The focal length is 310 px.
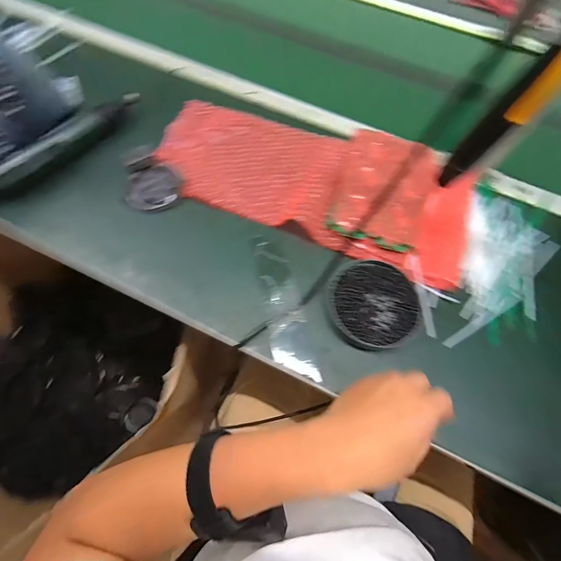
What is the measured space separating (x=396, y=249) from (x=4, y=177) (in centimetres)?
55.8

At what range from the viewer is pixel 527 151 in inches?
32.12

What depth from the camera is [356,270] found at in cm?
40.2

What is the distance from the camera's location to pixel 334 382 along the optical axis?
1.170ft

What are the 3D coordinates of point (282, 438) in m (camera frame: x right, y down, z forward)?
(0.001, 0.132, 0.255)

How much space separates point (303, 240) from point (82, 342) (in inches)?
29.64

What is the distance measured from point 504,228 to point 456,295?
144 millimetres

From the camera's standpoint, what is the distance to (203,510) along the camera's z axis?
0.243m

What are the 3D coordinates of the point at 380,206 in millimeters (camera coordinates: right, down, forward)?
(142, -105, 434)

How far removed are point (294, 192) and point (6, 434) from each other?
2.887ft

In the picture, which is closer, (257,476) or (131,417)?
(257,476)

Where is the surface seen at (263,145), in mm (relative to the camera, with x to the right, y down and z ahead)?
(-29, -224, 505)

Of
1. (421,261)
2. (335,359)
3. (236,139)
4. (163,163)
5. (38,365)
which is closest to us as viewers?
(335,359)

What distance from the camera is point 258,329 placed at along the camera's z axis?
377mm

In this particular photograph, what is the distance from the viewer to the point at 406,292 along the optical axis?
386 millimetres

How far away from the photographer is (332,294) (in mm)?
382

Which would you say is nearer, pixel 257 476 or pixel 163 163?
pixel 257 476

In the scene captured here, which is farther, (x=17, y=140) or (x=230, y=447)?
(x=17, y=140)

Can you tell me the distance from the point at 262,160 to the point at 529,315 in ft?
1.417

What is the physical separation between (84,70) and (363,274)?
662 millimetres

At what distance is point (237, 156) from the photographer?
1.606 feet

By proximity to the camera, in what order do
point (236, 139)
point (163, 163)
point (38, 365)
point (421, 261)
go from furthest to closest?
point (38, 365)
point (236, 139)
point (163, 163)
point (421, 261)

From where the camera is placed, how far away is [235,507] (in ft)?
0.792
